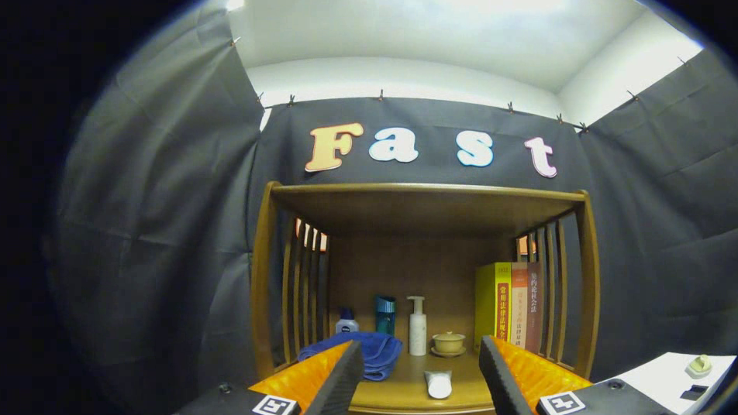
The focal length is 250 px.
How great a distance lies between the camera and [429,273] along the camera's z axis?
0.65 metres

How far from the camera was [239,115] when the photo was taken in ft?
3.79

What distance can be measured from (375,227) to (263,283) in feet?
1.03

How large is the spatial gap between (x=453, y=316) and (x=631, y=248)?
120.1 centimetres

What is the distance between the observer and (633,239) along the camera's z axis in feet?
2.61

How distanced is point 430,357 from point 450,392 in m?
0.25

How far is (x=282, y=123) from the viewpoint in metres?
1.38

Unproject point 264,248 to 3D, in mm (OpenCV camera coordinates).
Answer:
(-177, 70, 397)

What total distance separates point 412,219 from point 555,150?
136.1 centimetres

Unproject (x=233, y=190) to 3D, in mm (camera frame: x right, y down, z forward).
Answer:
(-665, -116, 1117)

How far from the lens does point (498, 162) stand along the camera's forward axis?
1.25 m

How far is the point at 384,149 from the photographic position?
52.37 inches

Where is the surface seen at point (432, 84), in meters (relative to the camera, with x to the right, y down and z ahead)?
(0.410, -1.091, 1.687)

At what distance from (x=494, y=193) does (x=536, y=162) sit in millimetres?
1184

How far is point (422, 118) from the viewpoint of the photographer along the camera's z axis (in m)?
1.41

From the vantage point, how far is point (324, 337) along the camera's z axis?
1.881ft

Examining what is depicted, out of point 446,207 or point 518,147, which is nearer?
point 446,207

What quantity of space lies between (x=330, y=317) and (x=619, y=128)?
6.639ft

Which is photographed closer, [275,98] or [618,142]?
[618,142]

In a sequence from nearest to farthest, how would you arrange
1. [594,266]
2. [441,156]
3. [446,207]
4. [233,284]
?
[594,266], [446,207], [233,284], [441,156]

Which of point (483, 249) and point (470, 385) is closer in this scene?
point (470, 385)

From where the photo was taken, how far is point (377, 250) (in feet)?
2.28

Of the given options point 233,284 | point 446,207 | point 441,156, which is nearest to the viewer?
point 446,207
